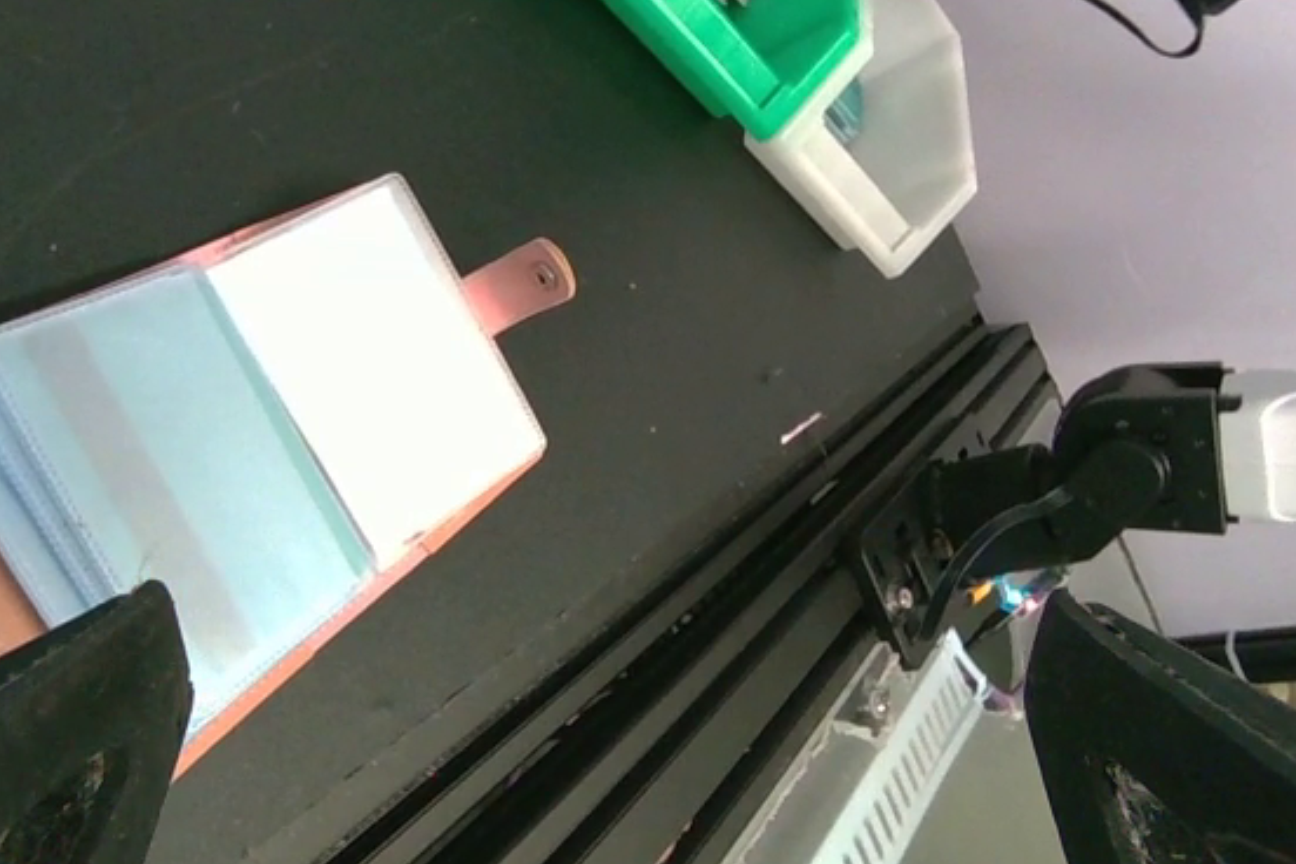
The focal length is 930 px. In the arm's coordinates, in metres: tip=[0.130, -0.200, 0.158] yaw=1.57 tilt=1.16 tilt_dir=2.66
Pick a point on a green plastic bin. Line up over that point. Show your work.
Green plastic bin: at (754, 62)
Going straight down, the gripper lands at: (71, 729)
Error right in the picture ≈ 0.201 m
Error up in the picture ≈ 0.298 m
Picture right, in the arm's axes = (cos(yaw), sin(yaw)) = (cos(1.57), sin(1.57)) = (0.001, 1.000)
Picture up, in the arm's axes = (-sin(yaw), cos(yaw)) = (-1.000, 0.001)
Move = error right · picture right + error up · picture up = 0.201 · (0.001, 1.000) + 0.298 · (-1.000, 0.001) = (-0.298, 0.201) m
Target = tip + move = (0.130, -0.200) + (-0.298, 0.201) = (-0.168, 0.001) m
Length of the move = √((-0.298)² + 0.201²) = 0.359 m
Already lined up (within 0.02 m)? 0.359 ≥ 0.02, so no
